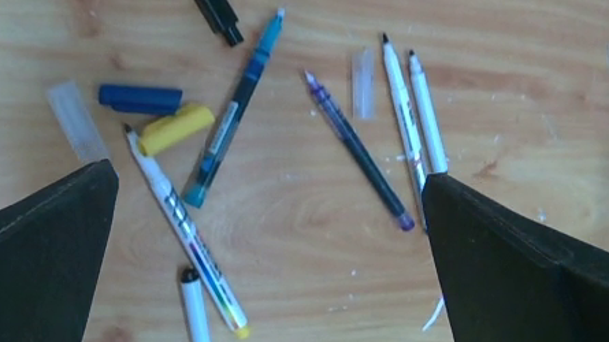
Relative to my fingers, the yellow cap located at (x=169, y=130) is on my left.
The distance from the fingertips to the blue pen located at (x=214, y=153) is 14.0 centimetres.
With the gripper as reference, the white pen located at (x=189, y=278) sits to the left.
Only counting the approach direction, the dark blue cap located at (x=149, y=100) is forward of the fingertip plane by 9.5 centimetres.
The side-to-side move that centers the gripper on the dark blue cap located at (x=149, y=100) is 6.2 centimetres left.
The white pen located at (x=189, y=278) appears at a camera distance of 28.4 centimetres.
